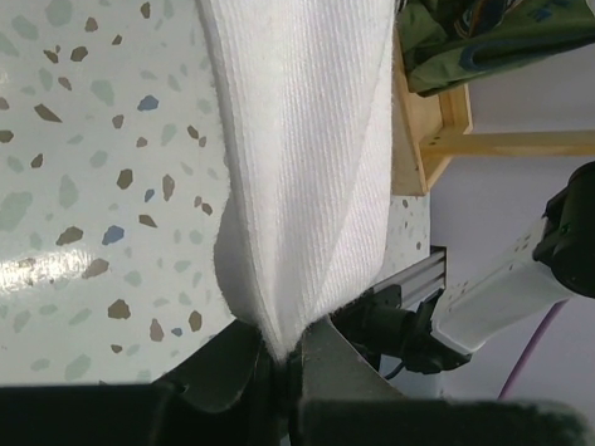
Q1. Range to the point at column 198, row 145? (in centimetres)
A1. Maybe 41.8cm.

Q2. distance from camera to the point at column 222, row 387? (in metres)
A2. Somewhere near 0.072m.

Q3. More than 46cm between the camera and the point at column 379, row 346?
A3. yes

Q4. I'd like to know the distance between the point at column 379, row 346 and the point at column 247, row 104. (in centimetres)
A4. Just about 57.5cm.

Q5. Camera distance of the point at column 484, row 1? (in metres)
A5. Somewhere near 0.623m.

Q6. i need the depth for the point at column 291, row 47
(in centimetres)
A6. 9.8cm.

